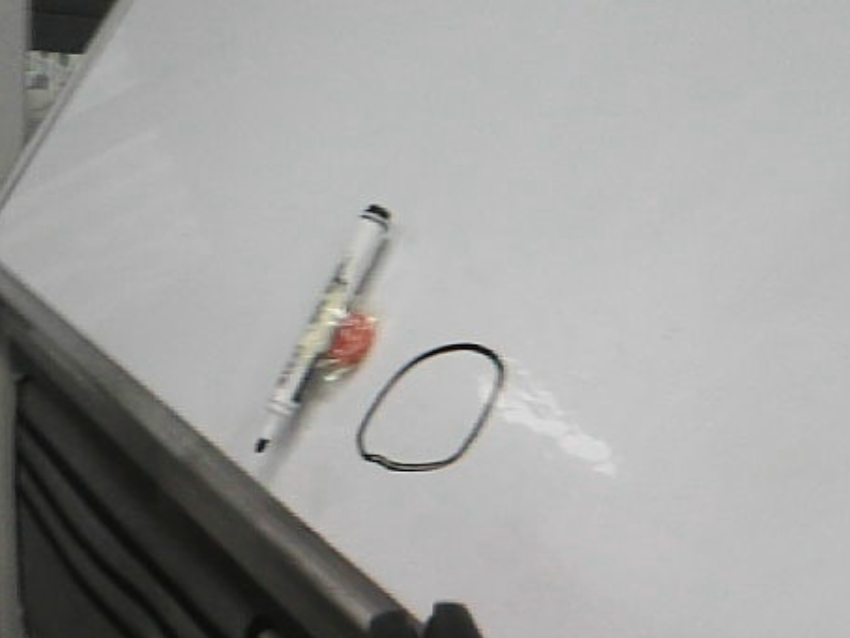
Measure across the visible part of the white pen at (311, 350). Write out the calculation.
Real size ≈ 14.0 cm
Opposite edges: (261, 451), (382, 209)
Size in the image = √((382 − 261)² + (451 − 209)²) = 271 px
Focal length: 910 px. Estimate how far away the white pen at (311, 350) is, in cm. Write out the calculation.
Distance = focal length × real size ÷ size in the image = 910 × 14.0 ÷ 271 = 47.0 cm
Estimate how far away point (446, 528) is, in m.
0.40
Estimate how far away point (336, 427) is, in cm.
46.1
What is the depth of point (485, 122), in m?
0.47
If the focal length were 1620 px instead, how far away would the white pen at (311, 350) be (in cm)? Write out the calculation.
Distance = focal length × real size ÷ size in the image = 1620 × 14.0 ÷ 271 = 83.7 cm
